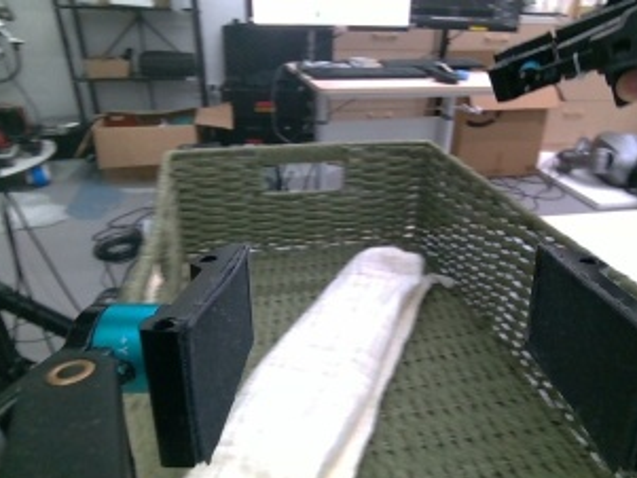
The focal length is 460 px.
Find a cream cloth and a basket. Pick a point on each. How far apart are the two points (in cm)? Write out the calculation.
Cream cloth: at (305, 409), depth ~ 28.2 cm
Basket: at (479, 440), depth ~ 28.6 cm
Difference in the image plane ~ 11.0 cm
Depth difference = 28.6 - 28.2 = 0.4 cm
Total distance = sqrt(difference in the image plane**2 + depth difference**2) = sqrt(11.0**2 + 0.4**2) = 11.0 cm
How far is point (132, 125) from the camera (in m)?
2.444
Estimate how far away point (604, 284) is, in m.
0.083
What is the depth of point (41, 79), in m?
2.647
